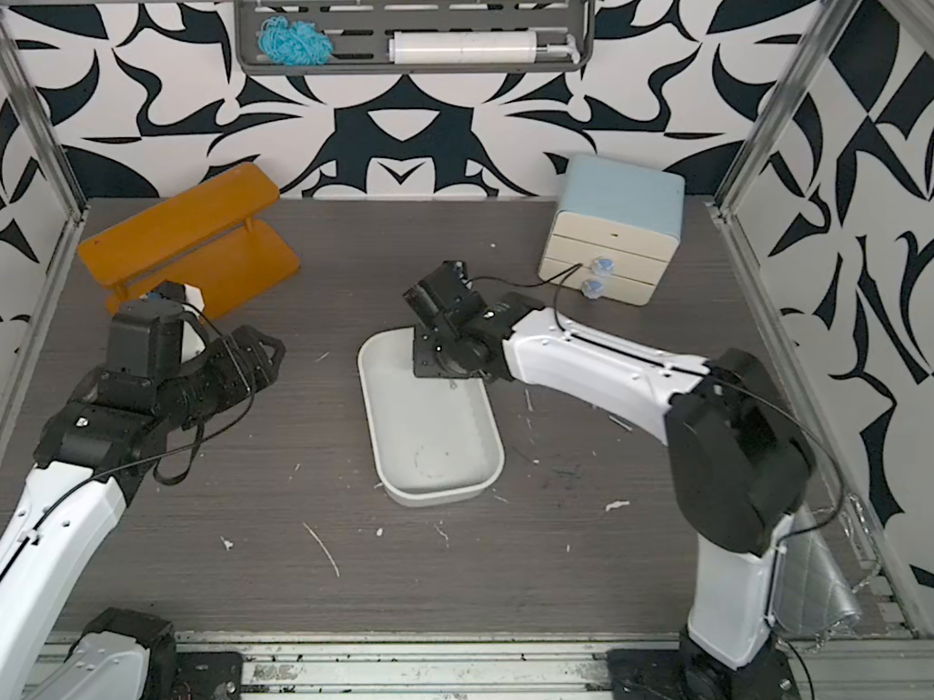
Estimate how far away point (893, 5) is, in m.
0.84
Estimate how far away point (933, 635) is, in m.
0.82
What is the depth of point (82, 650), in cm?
61.3
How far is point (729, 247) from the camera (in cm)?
120.4
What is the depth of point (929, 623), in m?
0.83
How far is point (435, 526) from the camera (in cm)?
86.4
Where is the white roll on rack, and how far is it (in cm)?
(405, 47), 91.1 cm
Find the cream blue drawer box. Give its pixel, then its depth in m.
(617, 220), 0.989 m
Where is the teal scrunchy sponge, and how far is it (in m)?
(286, 41), 0.923 m
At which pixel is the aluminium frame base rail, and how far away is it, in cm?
(911, 692), 76.4 cm
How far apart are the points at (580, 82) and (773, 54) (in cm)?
27.8
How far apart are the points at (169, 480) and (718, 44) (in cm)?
97.3
